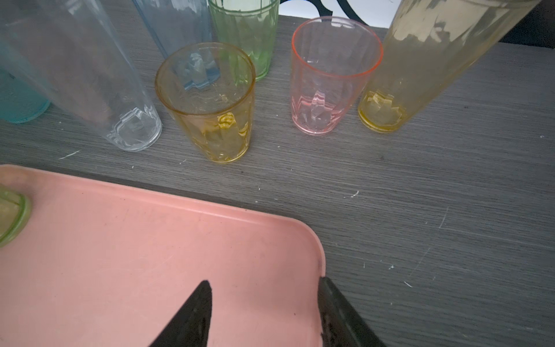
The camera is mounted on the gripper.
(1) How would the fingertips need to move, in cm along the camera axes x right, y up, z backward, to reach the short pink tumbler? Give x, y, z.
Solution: (5.8, 12.7, -7.7)
